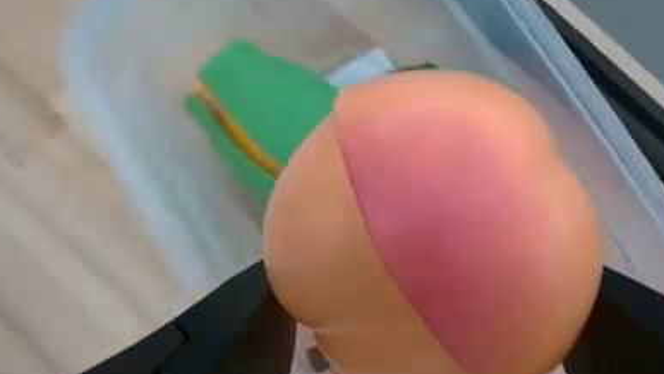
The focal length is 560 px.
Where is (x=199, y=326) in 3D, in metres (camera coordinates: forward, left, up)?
(0.074, 0.017, -0.018)

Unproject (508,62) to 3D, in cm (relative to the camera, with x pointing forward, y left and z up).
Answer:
(18.1, -5.9, 4.1)

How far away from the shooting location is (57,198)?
24.1 cm

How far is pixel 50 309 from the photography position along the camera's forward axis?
23.3 centimetres

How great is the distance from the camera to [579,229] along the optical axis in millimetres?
77

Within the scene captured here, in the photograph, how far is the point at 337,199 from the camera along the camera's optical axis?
78mm

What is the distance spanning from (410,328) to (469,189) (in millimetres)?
21

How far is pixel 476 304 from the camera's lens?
7.4 centimetres

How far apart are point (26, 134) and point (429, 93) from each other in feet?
0.71

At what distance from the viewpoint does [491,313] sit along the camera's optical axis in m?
0.07

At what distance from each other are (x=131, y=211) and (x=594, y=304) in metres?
0.20

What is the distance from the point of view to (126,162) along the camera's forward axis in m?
0.15

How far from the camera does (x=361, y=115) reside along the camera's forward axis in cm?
8.1

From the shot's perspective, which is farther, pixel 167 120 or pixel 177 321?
pixel 167 120

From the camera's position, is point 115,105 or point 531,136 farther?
point 115,105

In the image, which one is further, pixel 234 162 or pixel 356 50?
pixel 356 50

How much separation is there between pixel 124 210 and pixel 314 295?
0.18 meters

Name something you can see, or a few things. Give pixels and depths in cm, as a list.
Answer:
- carrot (261, 117): 19.5 cm
- peach (433, 235): 7.4 cm
